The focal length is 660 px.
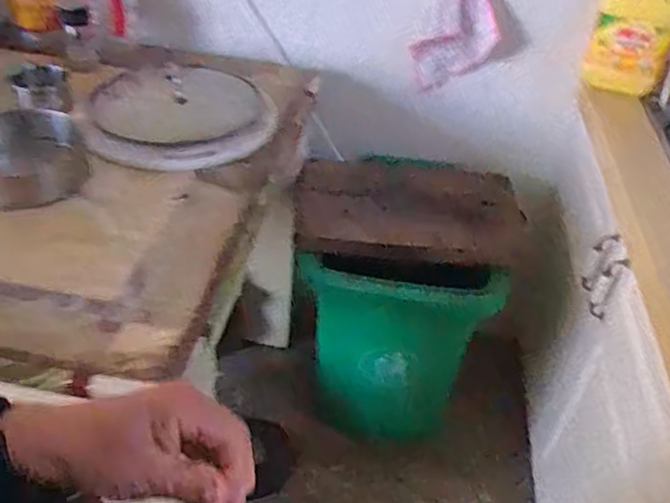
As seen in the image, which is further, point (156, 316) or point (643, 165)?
point (643, 165)

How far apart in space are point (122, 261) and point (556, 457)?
0.951 m

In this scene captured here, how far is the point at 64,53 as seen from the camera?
129.2 centimetres

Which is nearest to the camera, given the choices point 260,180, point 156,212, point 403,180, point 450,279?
point 156,212

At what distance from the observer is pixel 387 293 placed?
4.201 feet

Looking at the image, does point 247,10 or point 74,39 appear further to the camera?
point 247,10

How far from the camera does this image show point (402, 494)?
1.496 meters

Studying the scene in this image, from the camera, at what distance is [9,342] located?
78.2 centimetres

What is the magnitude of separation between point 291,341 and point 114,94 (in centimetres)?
80.2

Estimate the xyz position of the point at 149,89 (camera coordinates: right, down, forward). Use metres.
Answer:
(-0.326, -0.284, 1.163)

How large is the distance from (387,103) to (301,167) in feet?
0.852

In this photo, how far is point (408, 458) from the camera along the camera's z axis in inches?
61.26

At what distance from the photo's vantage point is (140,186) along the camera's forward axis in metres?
1.056

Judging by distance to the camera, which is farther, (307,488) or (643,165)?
(307,488)

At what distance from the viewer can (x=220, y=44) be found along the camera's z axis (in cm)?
162.4

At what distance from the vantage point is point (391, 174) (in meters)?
1.422

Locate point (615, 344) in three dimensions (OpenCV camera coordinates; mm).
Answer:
(477, 158, 1126)

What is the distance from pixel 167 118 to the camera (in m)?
1.121

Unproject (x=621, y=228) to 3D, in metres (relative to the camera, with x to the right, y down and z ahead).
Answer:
(0.484, -0.039, 1.117)

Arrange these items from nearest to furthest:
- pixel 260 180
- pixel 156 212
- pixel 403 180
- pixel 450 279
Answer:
pixel 156 212, pixel 260 180, pixel 450 279, pixel 403 180

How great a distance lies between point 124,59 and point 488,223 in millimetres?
809

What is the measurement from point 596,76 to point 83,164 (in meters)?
0.969

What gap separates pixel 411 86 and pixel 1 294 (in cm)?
94.3
